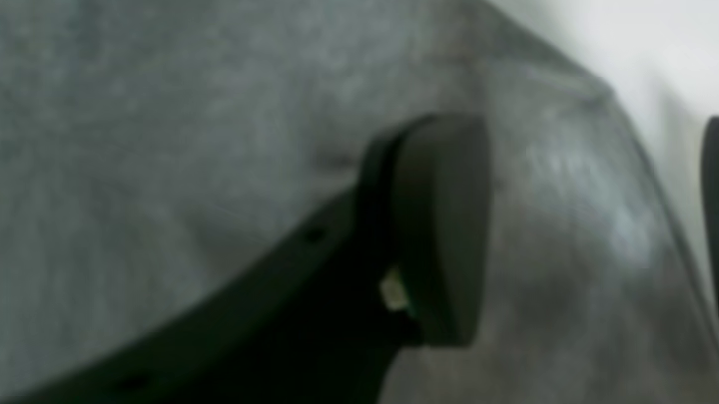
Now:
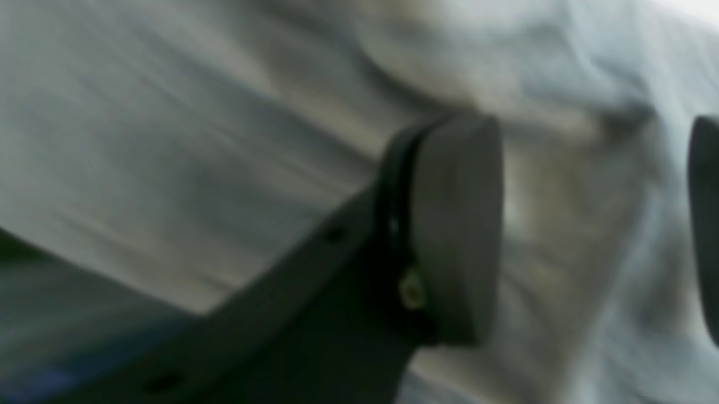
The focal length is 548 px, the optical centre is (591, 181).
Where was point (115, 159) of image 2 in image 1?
out of view
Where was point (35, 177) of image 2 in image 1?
out of view
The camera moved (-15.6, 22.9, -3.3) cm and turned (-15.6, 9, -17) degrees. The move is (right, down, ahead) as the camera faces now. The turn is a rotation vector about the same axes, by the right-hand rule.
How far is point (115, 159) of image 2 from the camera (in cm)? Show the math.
Same point in image 1: out of view, so can't triangulate
Depth by eye ≈ 14.9 cm
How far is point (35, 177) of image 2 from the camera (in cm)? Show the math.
Same point in image 1: out of view, so can't triangulate
Depth by eye ≈ 14.8 cm
